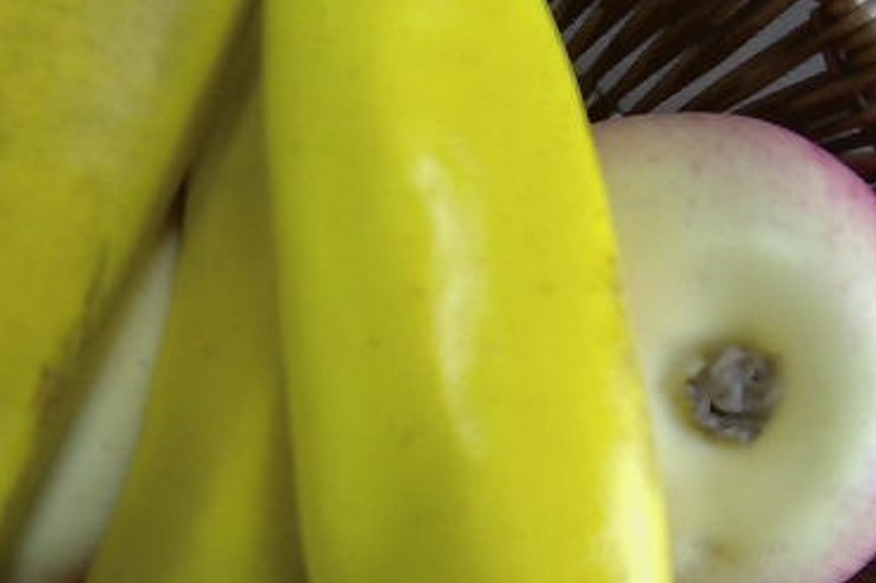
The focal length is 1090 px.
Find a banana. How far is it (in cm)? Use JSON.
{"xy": [479, 494], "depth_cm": 11.0}
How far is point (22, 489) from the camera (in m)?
0.13
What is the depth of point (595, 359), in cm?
11.5
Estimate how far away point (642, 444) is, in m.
0.12
